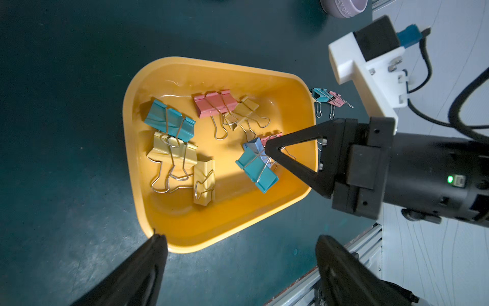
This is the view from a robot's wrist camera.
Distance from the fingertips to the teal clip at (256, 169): 10.8 cm.
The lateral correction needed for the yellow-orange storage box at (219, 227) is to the left.
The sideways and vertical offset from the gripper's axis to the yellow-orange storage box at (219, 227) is 2.4 cm left and 6.3 cm down.
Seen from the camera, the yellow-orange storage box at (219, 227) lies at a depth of 18.1 cm.
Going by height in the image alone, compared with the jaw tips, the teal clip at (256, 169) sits higher.
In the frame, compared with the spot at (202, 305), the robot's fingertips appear higher.
